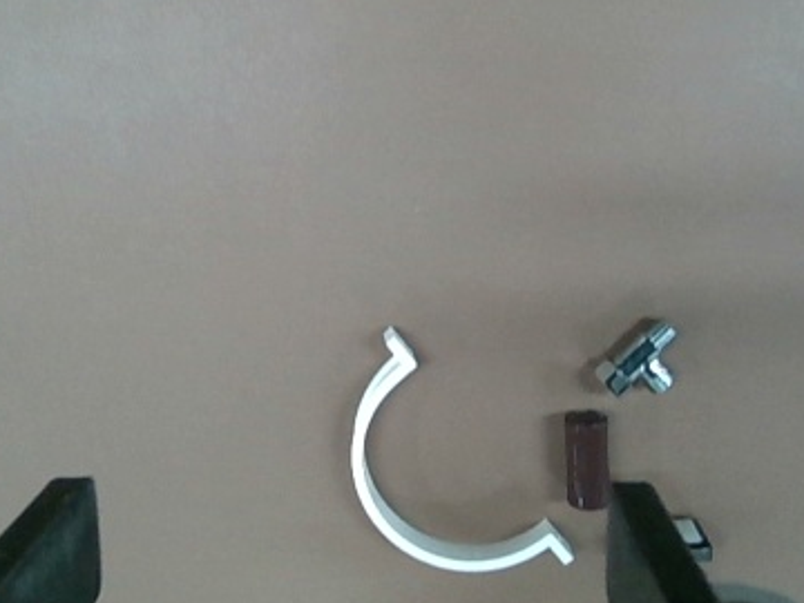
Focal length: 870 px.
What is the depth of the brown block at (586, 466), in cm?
58.6
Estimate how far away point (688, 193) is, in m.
0.58
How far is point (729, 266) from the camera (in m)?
0.59
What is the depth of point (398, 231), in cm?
58.4
